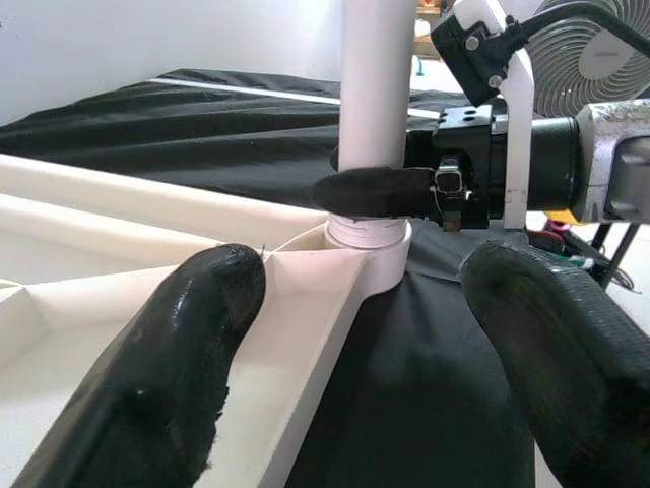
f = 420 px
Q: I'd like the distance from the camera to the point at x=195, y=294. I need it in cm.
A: approximately 7.2 centimetres
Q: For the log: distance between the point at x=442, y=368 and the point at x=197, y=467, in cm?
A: approximately 20.2 centimetres
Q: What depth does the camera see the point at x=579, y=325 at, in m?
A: approximately 0.063 metres
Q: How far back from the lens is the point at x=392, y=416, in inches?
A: approximately 8.6 inches
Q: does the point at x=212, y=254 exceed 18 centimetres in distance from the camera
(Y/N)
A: N
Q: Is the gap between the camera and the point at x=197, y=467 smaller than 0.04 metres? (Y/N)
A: N
